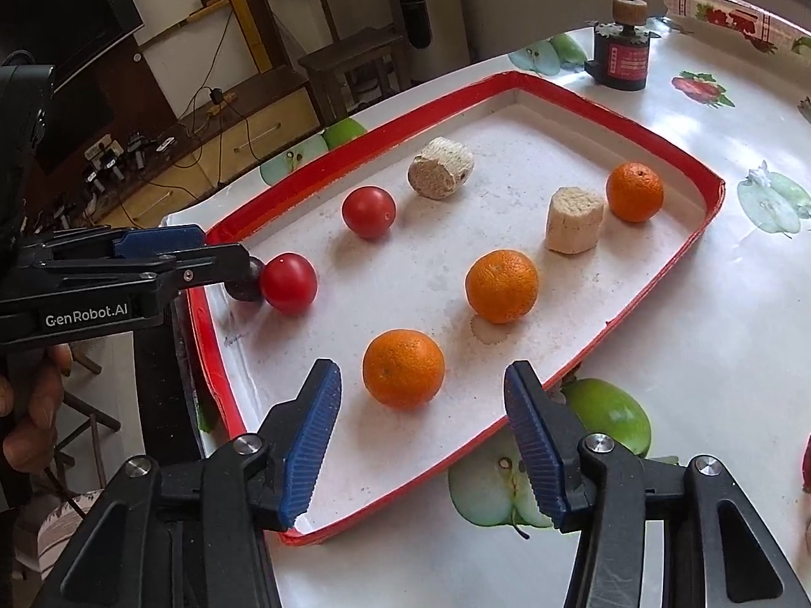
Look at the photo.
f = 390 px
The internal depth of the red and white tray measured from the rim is 0.026 metres.
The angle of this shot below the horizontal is 55 deg.
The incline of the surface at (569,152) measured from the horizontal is 0 deg.
